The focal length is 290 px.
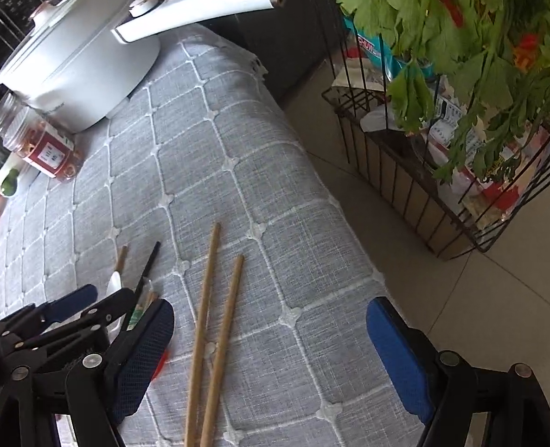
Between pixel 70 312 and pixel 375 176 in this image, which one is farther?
pixel 375 176

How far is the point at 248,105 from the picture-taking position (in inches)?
10.59

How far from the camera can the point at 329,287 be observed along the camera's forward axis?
0.602 feet

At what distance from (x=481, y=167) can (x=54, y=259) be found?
0.426 metres

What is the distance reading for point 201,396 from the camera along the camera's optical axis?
7.01 inches

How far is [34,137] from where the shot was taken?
24.2 centimetres

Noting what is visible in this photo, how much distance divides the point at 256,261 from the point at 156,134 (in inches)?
7.62

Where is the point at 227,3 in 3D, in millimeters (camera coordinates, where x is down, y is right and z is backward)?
(-212, -45, -213)

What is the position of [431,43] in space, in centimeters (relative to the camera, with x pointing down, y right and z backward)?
(-6.1, 5.3, -7.2)

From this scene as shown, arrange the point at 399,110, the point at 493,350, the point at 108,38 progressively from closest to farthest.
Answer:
the point at 399,110 < the point at 108,38 < the point at 493,350

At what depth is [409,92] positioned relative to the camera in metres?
0.095

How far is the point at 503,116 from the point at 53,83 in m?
0.422

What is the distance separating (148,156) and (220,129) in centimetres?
8.9

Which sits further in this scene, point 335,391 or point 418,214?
point 418,214

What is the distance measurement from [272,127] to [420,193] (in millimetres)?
200

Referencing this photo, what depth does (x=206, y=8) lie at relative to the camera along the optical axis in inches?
8.66

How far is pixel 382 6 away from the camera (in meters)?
0.073

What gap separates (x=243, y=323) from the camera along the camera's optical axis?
19.2cm

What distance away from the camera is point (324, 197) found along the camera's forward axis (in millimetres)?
218

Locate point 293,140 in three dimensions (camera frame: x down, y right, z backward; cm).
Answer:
(-7.5, 1.7, -25.3)

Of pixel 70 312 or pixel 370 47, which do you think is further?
pixel 370 47

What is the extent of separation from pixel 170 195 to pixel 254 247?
0.334ft

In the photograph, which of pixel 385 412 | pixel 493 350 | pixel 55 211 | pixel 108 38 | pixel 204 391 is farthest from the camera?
pixel 493 350
